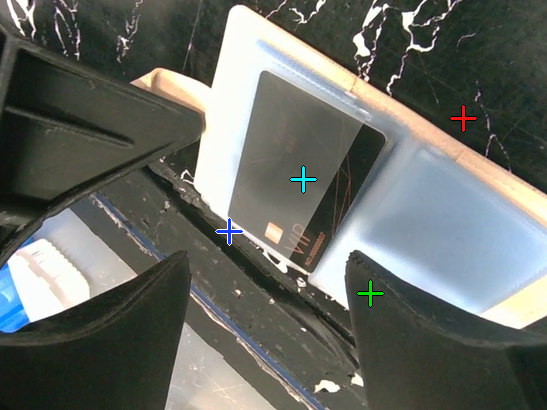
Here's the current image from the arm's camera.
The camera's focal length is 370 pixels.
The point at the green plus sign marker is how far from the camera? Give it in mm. 110 mm
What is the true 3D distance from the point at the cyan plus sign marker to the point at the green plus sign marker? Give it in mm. 62 mm
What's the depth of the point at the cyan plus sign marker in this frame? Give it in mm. 158 mm
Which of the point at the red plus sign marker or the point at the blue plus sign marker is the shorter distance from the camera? the point at the red plus sign marker
